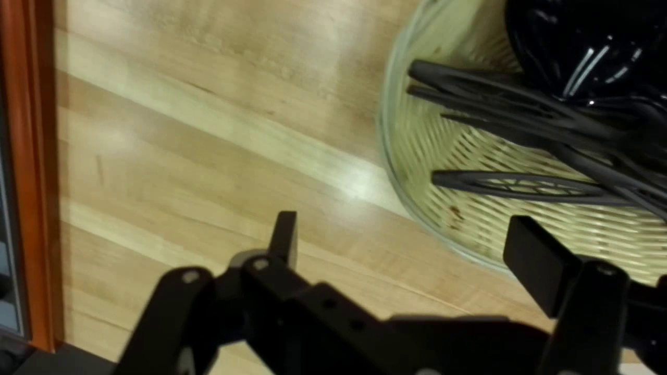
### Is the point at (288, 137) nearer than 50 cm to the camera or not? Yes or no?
Yes.

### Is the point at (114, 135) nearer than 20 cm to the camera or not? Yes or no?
No.

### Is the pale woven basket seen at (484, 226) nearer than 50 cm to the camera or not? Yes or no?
Yes.

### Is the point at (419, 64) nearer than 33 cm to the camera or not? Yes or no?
Yes.

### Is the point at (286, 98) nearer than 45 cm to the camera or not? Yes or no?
Yes.

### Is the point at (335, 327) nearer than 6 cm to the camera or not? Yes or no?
No.

